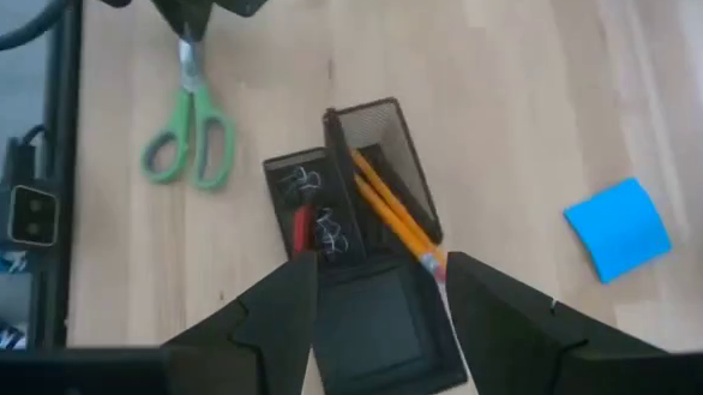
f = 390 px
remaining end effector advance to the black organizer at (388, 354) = 16.6cm.
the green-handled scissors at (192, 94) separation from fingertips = 32.4cm.
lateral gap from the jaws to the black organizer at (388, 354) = 2.1cm right.
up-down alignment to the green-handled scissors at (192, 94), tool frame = 2.8cm up.
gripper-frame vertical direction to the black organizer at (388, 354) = Down.
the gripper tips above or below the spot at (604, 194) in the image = Below.
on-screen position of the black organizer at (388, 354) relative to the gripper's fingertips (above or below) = Below.
